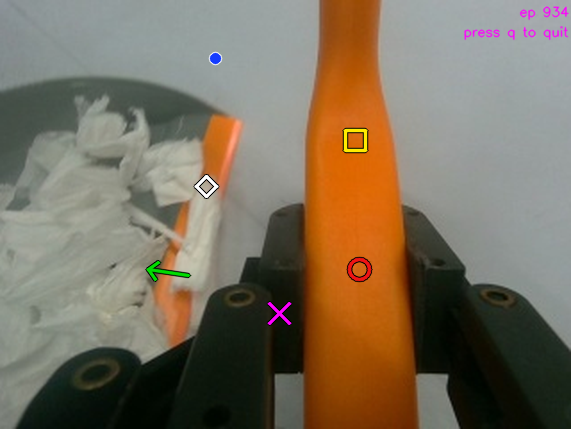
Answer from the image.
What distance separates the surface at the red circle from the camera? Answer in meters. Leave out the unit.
0.082
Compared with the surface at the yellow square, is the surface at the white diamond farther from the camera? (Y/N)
Y
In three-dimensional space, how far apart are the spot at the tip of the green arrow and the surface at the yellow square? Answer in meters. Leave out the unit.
0.123
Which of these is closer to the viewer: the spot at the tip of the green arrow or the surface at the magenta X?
surface at the magenta X
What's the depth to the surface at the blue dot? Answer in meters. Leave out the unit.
0.250
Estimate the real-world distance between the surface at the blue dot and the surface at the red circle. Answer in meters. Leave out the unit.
0.210
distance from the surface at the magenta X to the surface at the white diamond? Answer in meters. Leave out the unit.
0.125
